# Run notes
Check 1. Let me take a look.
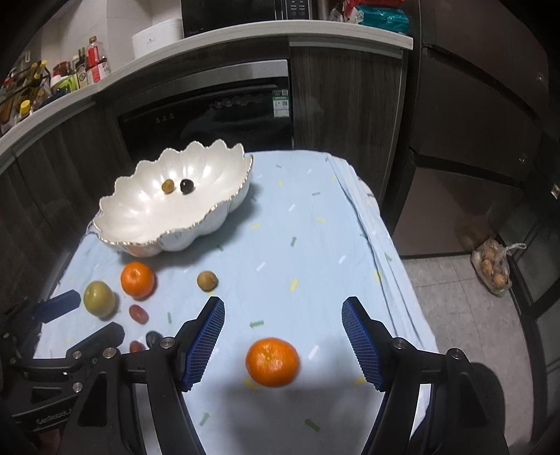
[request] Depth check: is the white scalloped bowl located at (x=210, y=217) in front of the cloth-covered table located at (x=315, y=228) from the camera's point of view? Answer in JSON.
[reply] {"answer": true}
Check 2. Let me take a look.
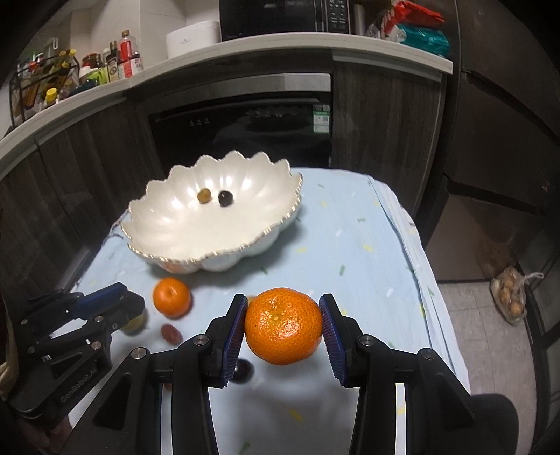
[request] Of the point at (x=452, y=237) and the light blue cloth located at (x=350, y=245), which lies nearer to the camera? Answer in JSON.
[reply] {"answer": "light blue cloth located at (x=350, y=245)"}
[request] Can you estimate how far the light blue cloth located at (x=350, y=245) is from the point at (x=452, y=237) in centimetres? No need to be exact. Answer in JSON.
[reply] {"answer_cm": 54}
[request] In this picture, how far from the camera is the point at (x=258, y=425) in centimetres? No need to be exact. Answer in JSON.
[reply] {"answer_cm": 14}
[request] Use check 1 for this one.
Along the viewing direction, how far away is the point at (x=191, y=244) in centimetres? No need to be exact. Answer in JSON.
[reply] {"answer_cm": 28}
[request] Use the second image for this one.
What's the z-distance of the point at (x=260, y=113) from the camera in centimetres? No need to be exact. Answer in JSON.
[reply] {"answer_cm": 51}
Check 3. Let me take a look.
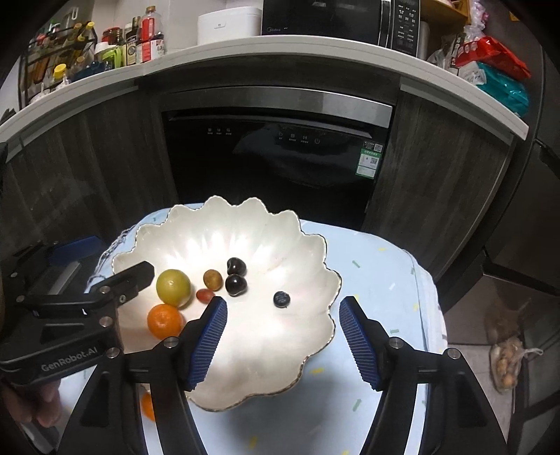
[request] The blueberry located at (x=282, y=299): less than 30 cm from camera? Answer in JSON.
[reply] {"answer": true}
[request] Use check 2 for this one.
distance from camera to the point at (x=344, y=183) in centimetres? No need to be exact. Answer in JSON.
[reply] {"answer_cm": 40}
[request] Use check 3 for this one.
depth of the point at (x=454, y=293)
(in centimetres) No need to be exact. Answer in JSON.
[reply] {"answer_cm": 47}
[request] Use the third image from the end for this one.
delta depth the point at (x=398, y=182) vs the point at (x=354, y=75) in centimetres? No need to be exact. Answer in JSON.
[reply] {"answer_cm": 19}
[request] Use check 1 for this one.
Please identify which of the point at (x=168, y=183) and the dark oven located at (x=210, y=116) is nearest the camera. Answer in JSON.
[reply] {"answer": "point at (x=168, y=183)"}
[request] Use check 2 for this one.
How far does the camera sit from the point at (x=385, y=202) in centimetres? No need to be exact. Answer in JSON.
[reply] {"answer_cm": 34}
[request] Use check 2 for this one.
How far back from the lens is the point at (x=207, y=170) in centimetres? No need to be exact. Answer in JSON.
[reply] {"answer_cm": 39}
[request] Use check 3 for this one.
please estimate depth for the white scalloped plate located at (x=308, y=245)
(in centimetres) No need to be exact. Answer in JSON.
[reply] {"answer_cm": 27}
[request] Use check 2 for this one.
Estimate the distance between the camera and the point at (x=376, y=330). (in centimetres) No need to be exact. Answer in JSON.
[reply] {"answer_cm": 19}
